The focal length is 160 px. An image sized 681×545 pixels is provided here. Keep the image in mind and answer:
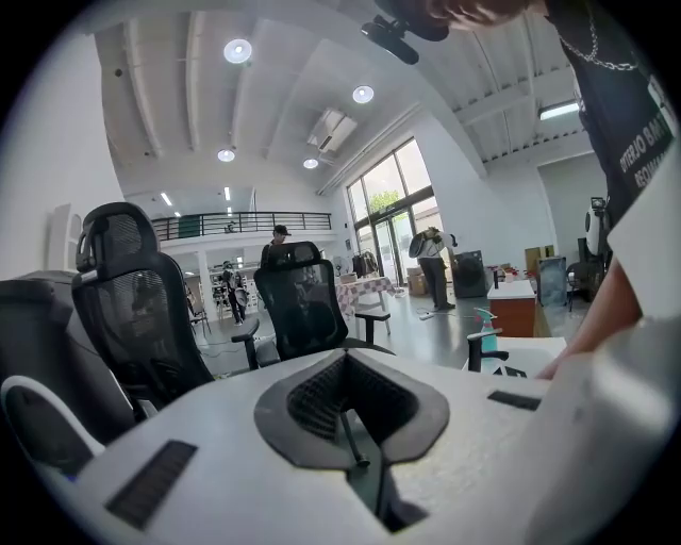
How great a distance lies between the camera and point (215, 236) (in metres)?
4.38

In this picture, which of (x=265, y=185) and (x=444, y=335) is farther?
(x=265, y=185)

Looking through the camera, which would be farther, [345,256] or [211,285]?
[345,256]

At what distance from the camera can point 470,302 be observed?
2427 millimetres

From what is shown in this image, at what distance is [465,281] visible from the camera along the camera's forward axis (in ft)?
8.99

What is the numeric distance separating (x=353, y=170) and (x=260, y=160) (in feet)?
12.35

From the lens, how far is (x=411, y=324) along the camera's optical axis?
2.21 meters

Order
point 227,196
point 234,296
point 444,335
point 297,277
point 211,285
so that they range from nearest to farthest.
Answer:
point 297,277, point 444,335, point 234,296, point 211,285, point 227,196

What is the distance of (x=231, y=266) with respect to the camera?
3.74 m

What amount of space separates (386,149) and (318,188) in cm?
345.2

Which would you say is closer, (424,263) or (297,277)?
(297,277)

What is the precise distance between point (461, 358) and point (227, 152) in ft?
21.62

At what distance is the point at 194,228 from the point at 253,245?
217.3 centimetres

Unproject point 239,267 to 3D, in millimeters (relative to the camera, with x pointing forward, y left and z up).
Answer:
(5181, 3648, 118)

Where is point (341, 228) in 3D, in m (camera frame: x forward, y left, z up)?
(6.512, 0.045, 1.769)

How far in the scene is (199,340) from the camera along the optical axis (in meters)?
2.55

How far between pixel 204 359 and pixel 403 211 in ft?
19.18

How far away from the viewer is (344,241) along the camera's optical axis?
6472 mm

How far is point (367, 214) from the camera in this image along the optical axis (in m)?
5.75

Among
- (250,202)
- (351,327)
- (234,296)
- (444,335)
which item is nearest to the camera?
(444,335)

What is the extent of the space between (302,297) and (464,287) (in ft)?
10.64

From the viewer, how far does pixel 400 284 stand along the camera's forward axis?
16.817ft

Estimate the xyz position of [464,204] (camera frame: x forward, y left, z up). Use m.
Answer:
(3.051, -2.839, 1.538)
